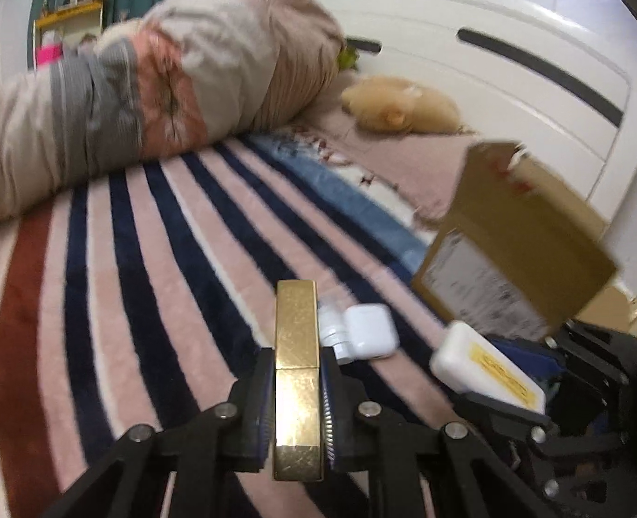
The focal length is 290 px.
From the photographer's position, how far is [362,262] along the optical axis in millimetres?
322

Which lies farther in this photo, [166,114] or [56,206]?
[166,114]

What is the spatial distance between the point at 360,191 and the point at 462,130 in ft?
1.17

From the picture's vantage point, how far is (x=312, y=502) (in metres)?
0.14

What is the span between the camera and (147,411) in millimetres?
155

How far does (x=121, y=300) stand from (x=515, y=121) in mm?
888

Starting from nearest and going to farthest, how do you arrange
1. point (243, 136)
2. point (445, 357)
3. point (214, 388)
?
1. point (445, 357)
2. point (214, 388)
3. point (243, 136)

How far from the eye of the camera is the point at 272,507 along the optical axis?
0.13 metres

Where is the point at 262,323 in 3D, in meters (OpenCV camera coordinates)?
(-0.048, 0.055, 0.237)

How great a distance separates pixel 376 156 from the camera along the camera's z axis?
1.616ft

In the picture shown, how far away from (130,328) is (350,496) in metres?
0.22

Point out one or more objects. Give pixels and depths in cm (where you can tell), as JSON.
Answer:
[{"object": "white headboard", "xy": [508, 73]}, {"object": "plush toy", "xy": [400, 103], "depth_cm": 46.4}, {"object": "open cardboard box", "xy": [517, 236], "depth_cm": 17.9}, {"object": "rolled duvet", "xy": [135, 92], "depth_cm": 32.7}, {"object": "small white bottle", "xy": [333, 334], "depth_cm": 22.4}, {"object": "long gold bar-shaped case", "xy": [297, 339], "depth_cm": 11.3}]

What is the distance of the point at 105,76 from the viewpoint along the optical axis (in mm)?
281

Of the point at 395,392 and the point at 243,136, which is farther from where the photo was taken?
the point at 243,136

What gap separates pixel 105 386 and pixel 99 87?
0.42 meters

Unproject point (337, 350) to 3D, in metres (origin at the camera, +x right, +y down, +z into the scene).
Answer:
(0.016, 0.072, 0.218)

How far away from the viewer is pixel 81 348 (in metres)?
0.17

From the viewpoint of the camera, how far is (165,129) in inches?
16.03
